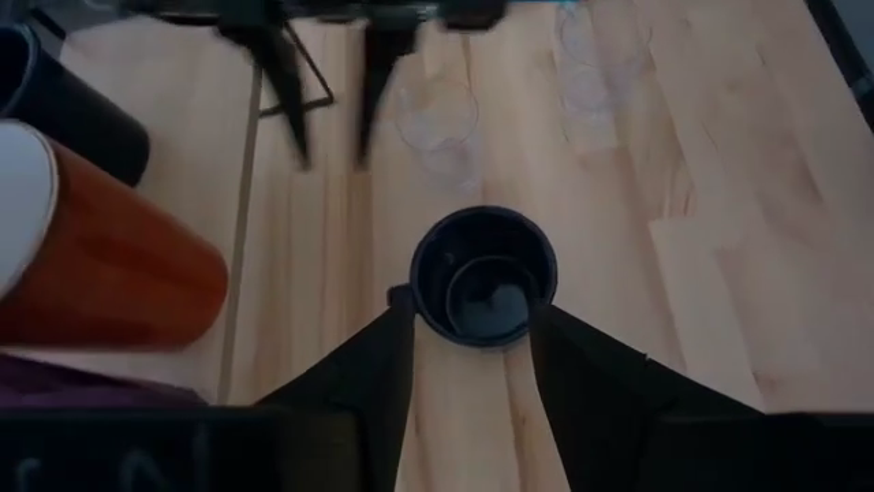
Compared with the fingertips, the orange-brown mug sits off to the side by 150 millimetres left.
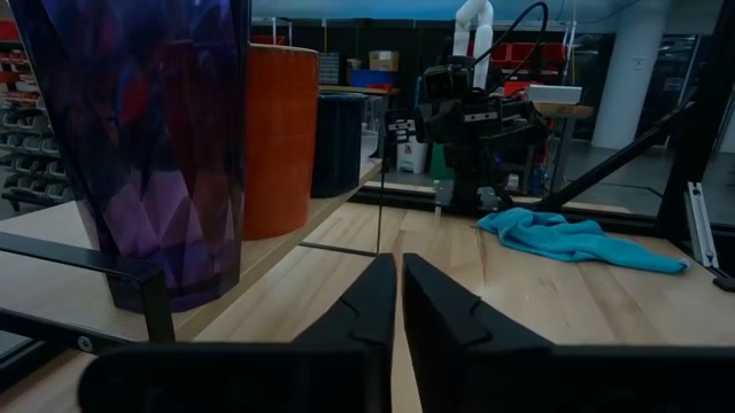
Compared with the fingertips, the translucent purple tumbler sits off to the side by 88 millimetres left.
